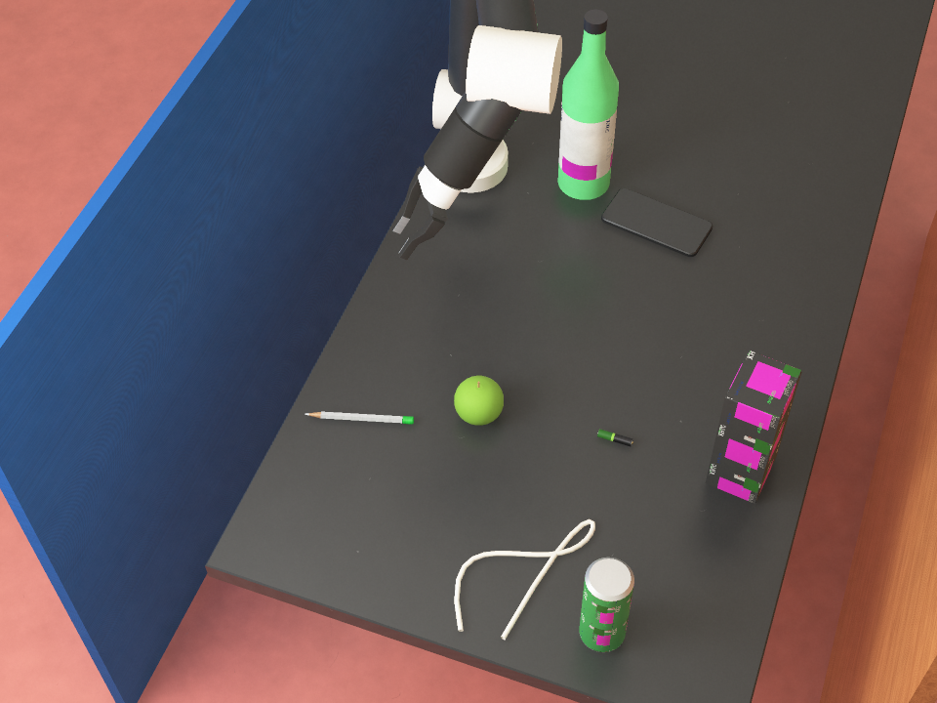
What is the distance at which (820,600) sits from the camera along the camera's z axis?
2300 millimetres

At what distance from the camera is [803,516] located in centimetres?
239.7

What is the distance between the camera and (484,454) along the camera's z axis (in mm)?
1739

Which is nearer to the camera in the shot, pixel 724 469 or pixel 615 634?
pixel 615 634

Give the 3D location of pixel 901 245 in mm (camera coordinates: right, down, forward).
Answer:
(868, -212, 2772)

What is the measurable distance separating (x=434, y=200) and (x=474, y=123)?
0.335 ft

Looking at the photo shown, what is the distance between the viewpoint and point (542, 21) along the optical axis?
224.2 cm

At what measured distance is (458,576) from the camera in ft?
5.346

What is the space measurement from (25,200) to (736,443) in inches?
71.58

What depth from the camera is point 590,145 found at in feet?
6.286

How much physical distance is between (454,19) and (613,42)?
0.449m

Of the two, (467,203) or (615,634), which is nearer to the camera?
(615,634)

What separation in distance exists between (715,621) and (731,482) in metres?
0.177

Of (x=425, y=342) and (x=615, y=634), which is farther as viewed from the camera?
(x=425, y=342)

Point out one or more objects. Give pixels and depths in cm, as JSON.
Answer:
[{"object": "battery", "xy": [615, 437], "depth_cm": 174.0}, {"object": "bottle", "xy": [589, 115], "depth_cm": 187.1}]

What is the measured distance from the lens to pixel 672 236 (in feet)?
6.382

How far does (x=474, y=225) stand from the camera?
1.975 metres

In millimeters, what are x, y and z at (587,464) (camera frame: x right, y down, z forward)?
(148, 141, 1728)
